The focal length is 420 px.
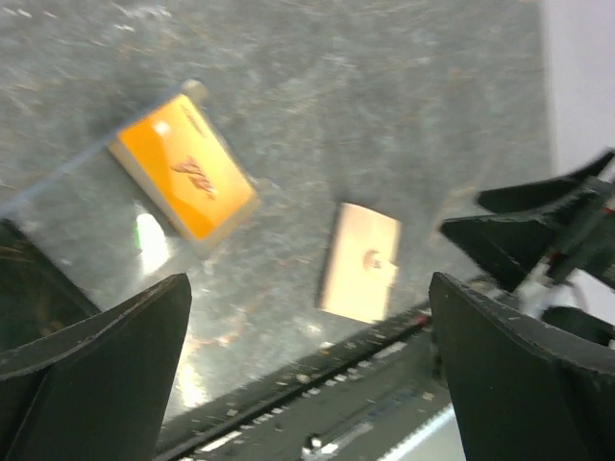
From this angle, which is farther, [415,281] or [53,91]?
[415,281]

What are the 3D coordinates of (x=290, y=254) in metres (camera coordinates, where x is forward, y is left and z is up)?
(0.377, 0.015, -0.021)

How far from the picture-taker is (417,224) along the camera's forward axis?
0.478 m

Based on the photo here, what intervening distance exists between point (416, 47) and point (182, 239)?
1.128ft

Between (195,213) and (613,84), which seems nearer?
(195,213)

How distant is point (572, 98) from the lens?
2.193 ft

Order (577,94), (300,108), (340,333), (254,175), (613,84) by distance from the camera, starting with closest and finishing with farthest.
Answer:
1. (254,175)
2. (300,108)
3. (340,333)
4. (613,84)
5. (577,94)

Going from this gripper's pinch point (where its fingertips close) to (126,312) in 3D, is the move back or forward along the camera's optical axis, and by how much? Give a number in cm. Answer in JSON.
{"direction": "back", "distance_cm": 4.3}

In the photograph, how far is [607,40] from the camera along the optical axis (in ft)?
2.018

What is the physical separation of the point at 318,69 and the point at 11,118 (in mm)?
249

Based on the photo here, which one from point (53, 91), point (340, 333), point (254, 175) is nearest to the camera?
point (53, 91)

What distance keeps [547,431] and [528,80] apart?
2.217ft

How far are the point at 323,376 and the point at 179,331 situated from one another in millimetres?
293

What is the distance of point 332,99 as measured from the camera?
1.316ft

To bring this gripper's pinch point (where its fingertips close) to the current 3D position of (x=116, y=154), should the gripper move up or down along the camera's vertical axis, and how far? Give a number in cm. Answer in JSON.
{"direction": "up", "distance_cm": 7.0}

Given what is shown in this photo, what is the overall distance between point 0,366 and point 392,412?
0.444m

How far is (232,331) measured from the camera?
1.131ft

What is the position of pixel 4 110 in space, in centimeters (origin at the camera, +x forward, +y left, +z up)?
(25.3, 18.4, 7.2)

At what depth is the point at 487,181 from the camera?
56.1cm

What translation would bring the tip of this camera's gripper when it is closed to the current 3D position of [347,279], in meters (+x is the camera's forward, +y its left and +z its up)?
(0.249, -0.037, -0.028)

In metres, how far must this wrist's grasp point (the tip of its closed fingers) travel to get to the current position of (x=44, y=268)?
0.171

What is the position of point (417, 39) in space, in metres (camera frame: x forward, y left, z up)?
(0.471, -0.125, 0.217)

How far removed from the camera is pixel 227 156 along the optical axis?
0.297 metres

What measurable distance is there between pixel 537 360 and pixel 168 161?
24.7cm

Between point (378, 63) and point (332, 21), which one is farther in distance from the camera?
point (378, 63)

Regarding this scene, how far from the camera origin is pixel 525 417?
0.273 feet

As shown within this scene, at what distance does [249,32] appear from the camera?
34.8cm
